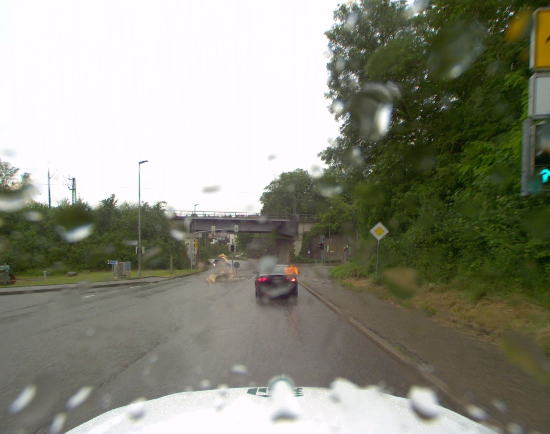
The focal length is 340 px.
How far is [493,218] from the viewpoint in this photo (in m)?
8.37

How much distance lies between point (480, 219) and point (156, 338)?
8150mm

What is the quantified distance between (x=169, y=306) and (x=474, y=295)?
9203 millimetres

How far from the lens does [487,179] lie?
29.4ft

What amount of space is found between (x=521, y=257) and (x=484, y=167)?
12.0 feet

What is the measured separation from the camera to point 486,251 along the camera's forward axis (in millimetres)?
8668

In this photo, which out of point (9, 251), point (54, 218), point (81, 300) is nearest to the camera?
point (81, 300)

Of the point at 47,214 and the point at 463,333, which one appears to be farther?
the point at 47,214

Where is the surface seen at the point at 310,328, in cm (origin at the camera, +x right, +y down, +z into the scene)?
(80, 253, 752)

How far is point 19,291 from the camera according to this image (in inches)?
689

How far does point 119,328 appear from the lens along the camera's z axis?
766 cm

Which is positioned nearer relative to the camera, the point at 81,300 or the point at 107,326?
the point at 107,326

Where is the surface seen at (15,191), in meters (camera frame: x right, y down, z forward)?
(-52.53, -4.92, 68.99)

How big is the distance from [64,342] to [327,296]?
9.33 meters

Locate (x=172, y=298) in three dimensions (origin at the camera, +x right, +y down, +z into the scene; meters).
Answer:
(-4.41, 3.50, 14.24)

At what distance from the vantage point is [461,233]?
9.87 meters

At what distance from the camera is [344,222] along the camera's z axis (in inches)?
2371

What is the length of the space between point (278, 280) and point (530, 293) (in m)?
7.98

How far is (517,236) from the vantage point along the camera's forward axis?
7564mm

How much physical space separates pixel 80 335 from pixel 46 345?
0.93m

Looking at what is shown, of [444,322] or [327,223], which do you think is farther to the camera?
[327,223]

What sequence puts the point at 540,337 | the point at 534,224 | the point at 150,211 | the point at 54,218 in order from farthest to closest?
the point at 150,211
the point at 54,218
the point at 534,224
the point at 540,337

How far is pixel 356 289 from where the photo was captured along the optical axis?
52.5ft
